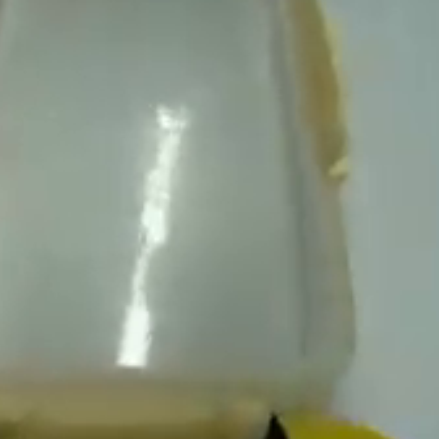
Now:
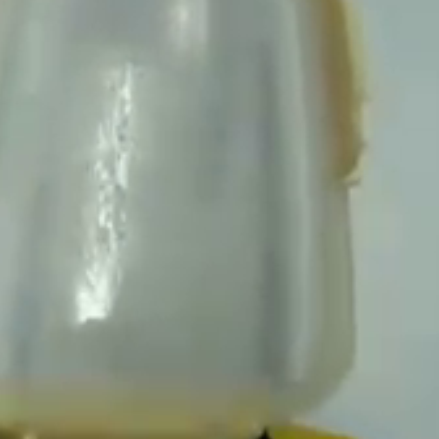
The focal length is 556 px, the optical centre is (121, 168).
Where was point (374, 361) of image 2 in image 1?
out of view
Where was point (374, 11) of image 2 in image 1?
out of view
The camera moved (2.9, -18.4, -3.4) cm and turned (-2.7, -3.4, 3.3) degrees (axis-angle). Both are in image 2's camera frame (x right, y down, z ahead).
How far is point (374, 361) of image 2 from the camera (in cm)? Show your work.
In image 1: out of view, so can't triangulate
Depth by eye ≈ 21.2 cm
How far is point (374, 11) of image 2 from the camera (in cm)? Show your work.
In image 1: out of view, so can't triangulate
Depth by eye ≈ 27.6 cm
